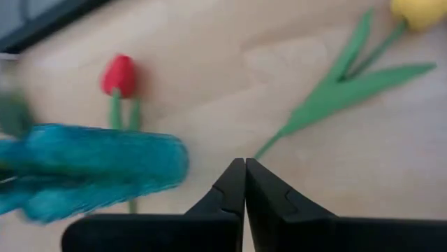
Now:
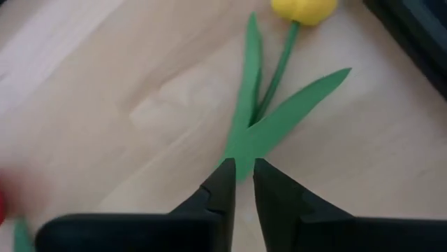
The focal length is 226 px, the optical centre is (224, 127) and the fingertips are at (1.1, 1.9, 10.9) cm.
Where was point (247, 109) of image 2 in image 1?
[336, 74]
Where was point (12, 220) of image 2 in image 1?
[133, 98]
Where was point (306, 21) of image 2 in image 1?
[414, 24]
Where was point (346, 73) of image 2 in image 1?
[429, 66]
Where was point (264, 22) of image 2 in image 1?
[377, 18]
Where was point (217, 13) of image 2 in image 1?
[341, 3]
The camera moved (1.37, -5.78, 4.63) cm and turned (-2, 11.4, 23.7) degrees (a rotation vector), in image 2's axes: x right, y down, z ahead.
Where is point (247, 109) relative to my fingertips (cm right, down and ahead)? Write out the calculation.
In image 1: (336, 74)
Lens distortion: small
With the camera's turn undone = (336, 74) rotated by (2, -11.4, -23.7) degrees = (257, 40)
Parallax in y = 40 - 109 = -69 px
Pixels from centre = 40 - 127 = -87 px
Depth = (focal length * move down - pixels from centre * move ahead) / parallax = (226 * (-5.78) - (-87) * 4.63) / (-69) = (-1306.28 - (-402.81)) / (-69) = -903.47 / (-69) = 13.1 cm
Right of the camera = (x - centre x) * depth / focal length = (247 - 224) * 13.1 / 226 = 1.3 cm
Down from the camera = (y - centre y) * depth / focal length = (109 - 127) * 13.1 / 226 = -1.0 cm
Offset = (right, down, depth) - fingertips = (1.3, -1.0, 13.1) - (1.1, 1.9, 10.9) = (0.2, -2.9, 2.2) cm
Between the fingers? no
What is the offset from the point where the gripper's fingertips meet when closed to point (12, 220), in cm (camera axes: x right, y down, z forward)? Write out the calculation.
In image 1: (133, 98)
Lens distortion: small
With the camera's turn undone = (133, 98) rotated by (2, -11.4, -23.7) degrees = (70, 140)
Parallax in y = 140 - 220 = -80 px
Pixels from centre = 140 - 127 = 13 px
Depth = (focal length * move down - pixels from centre * move ahead) / parallax = (226 * (-5.78) - 13 * 4.63) / (-80) = (-1306.28 - 60.19) / (-80) = -1366.47 / (-80) = 17.1 cm
Right of the camera: about -16.2 cm
Down from the camera: about 7.1 cm
Offset = (right, down, depth) - fingertips = (-16.2, 7.1, 17.1) - (1.1, 1.9, 10.9) = (-17.3, 5.2, 6.2) cm
Between the fingers? no
